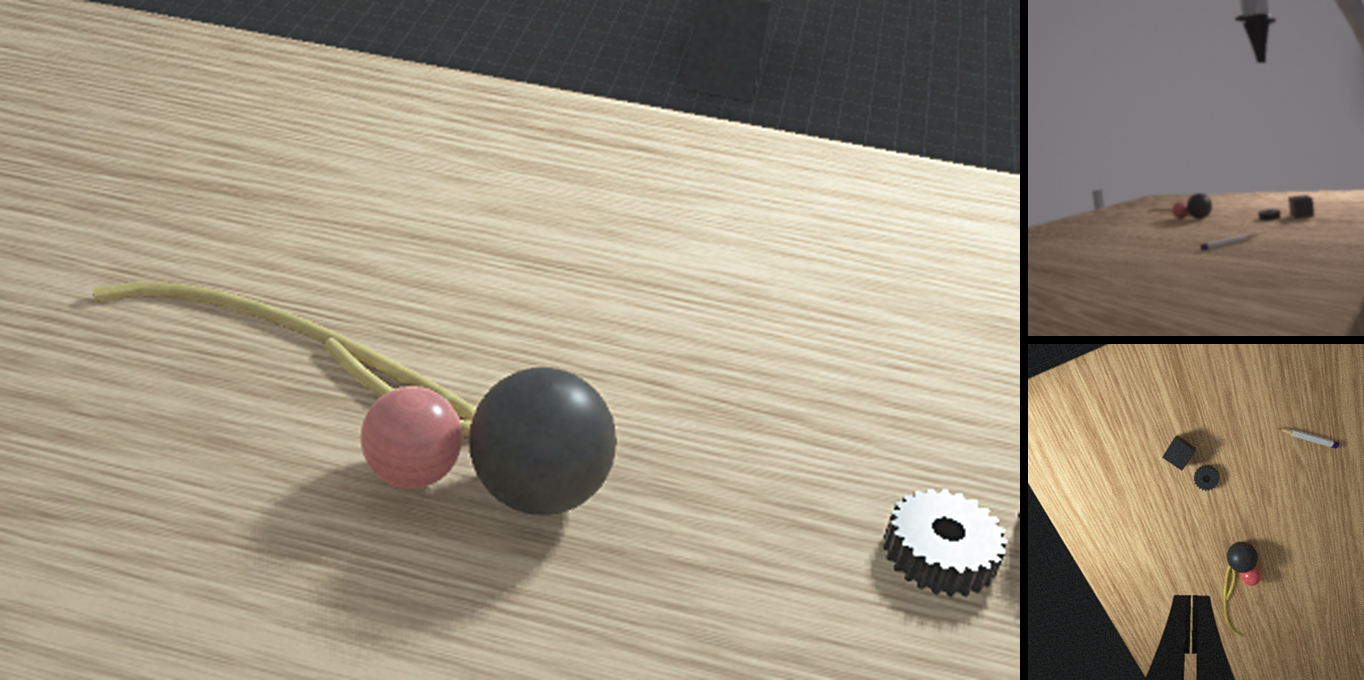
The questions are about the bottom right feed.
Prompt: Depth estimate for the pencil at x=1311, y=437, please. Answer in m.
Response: 0.372

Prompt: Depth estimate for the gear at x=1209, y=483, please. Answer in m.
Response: 0.401

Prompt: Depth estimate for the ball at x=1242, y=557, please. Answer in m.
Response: 0.411

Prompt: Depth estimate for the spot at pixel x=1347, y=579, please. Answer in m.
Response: 0.485

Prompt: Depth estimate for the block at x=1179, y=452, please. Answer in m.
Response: 0.360

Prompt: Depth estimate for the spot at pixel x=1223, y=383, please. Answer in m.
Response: 0.354

